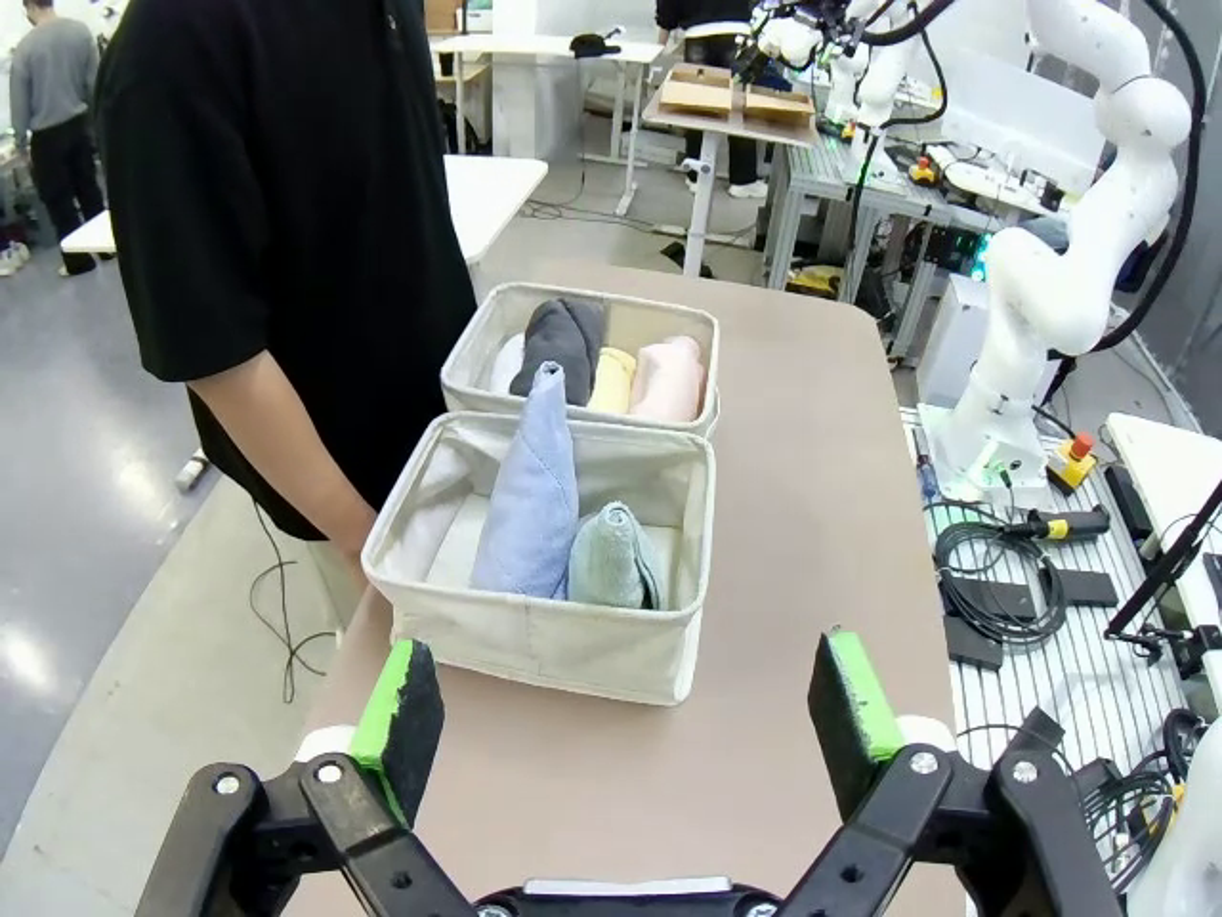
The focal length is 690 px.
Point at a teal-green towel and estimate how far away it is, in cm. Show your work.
Location: (613, 562)
Edge pixels: (616, 503), (616, 606)
Span in pixels = 606 - 503 = 103 px
True span: about 8.1 cm
Depth = focal length * true span / span in pixels = 690 * 8.1 / 103 = 54.3 cm
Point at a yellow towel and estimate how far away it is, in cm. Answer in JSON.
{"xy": [617, 367], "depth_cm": 83.1}
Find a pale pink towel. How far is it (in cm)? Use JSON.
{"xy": [669, 383], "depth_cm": 76.6}
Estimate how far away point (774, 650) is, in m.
0.641
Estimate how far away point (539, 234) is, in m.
3.320
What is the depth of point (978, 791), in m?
0.092
